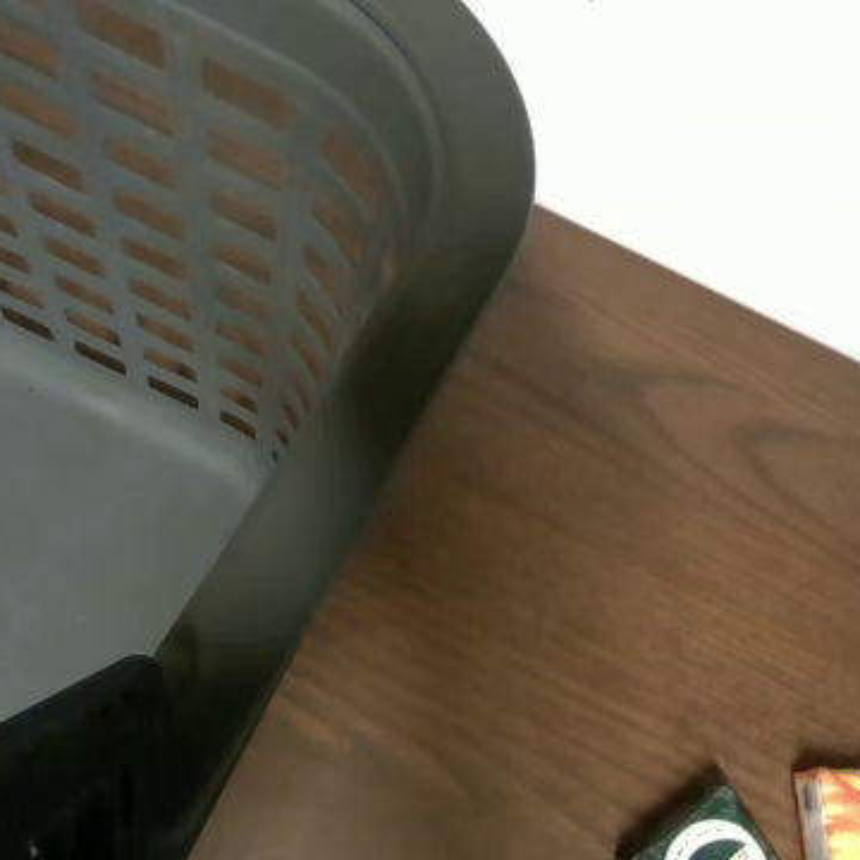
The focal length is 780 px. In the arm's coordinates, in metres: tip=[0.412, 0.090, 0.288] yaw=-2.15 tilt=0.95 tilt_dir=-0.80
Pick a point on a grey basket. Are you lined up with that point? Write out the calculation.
Grey basket: at (359, 359)
Spot straight below the gripper: (336, 785)
Error right in the image ≈ -0.023 m, after correcting for the viewing angle (in raw pixels, the point is right of the landing spot)
Error up in the image ≈ 0.060 m
Image right, in the arm's axes = (cos(yaw), sin(yaw)) = (cos(-2.15), sin(-2.15)) = (-0.547, -0.837)
Image up, in the arm's axes = (-sin(yaw), cos(yaw)) = (0.837, -0.547)
Move = error right · image right + error up · image up = -0.023 · (-0.547, -0.837) + 0.060 · (0.837, -0.547) = (0.063, -0.014) m
Goal = tip + move = (0.412, 0.090) + (0.063, -0.014) = (0.475, 0.076) m
Distance to move = √(0.063² + (-0.014)²) = 0.065 m
Lined up (within 0.02 m)? 0.065 ≥ 0.02, so no
